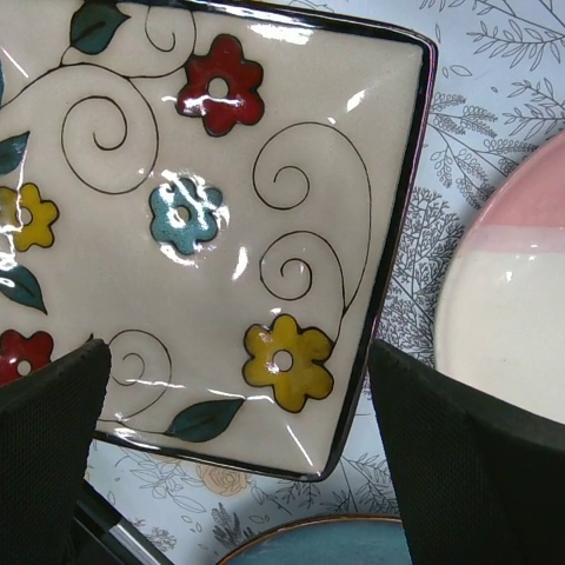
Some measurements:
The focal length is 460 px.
> Would you say the teal plate located at (366, 540) is less than 3 inches from the gripper's fingertips?
(a) No (b) Yes
(a)
